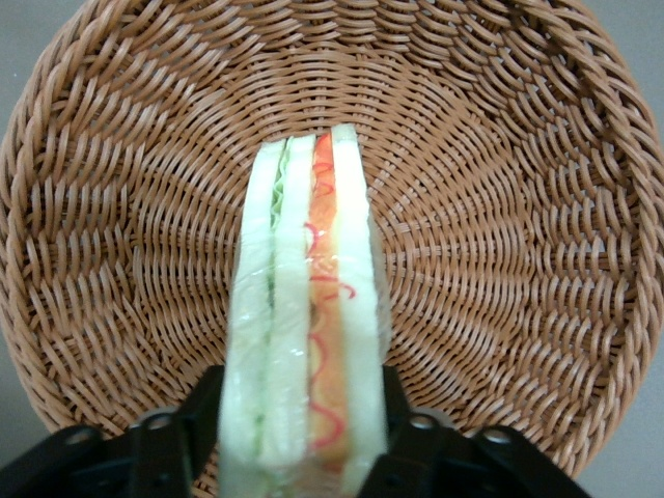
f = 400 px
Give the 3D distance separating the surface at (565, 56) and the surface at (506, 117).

3.8 cm

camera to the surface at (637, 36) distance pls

21.3 cm

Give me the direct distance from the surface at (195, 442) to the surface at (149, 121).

15.4 cm

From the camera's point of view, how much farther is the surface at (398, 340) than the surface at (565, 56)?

5.3 cm

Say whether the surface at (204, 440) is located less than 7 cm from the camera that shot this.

No

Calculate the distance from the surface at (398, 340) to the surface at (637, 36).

20.5 cm

